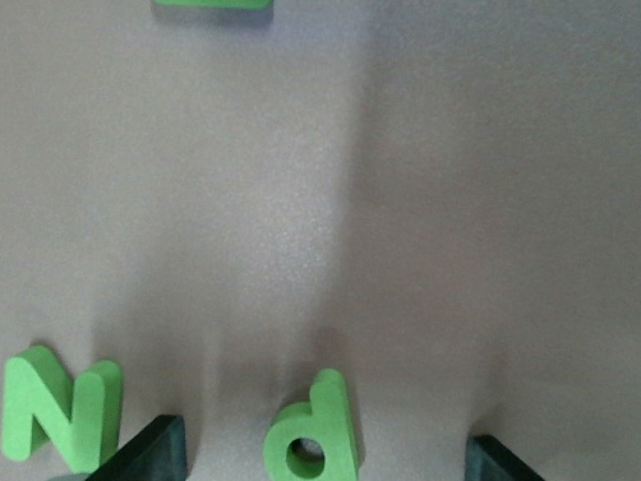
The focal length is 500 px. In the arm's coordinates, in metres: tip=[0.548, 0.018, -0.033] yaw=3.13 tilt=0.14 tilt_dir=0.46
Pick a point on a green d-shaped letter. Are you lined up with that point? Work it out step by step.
Green d-shaped letter: at (323, 421)
Where the gripper would land: (331, 438)
Offset right in the picture ≈ 0.006 m
Offset up in the picture ≈ 0.025 m
Picture right, in the arm's axes = (cos(yaw), sin(yaw)) = (cos(3.13), sin(3.13)) = (-1.000, 0.012)
Picture up, in the arm's axes = (-sin(yaw), cos(yaw)) = (-0.012, -1.000)
Move = offset right * picture right + offset up * picture up = 0.006 * (-1.000, 0.012) + 0.025 * (-0.012, -1.000) = (-0.006, -0.025) m
Goal = tip + move = (0.548, 0.018) + (-0.006, -0.025) = (0.542, -0.007) m
Length of the move = sqrt((-0.006)^2 + (-0.025)^2) = 0.026 m
Lined up (within 0.02 m)? 0.026 >= 0.02, so no
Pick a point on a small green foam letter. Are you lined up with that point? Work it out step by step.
Small green foam letter: at (50, 408)
Where the gripper would land: (331, 438)
Offset right in the picture ≈ -0.070 m
Offset up in the picture ≈ 0.025 m
Picture right, in the arm's axes = (cos(yaw), sin(yaw)) = (cos(3.13), sin(3.13)) = (-1.000, 0.012)
Picture up, in the arm's axes = (-sin(yaw), cos(yaw)) = (-0.012, -1.000)
Move = offset right * picture right + offset up * picture up = -0.070 * (-1.000, 0.012) + 0.025 * (-0.012, -1.000) = (0.070, -0.026) m
Goal = tip + move = (0.548, 0.018) + (0.070, -0.026) = (0.618, -0.008) m
Length of the move = sqrt(0.070^2 + (-0.026)^2) = 0.075 m
Lined up (within 0.02 m)? 0.075 >= 0.02, so no
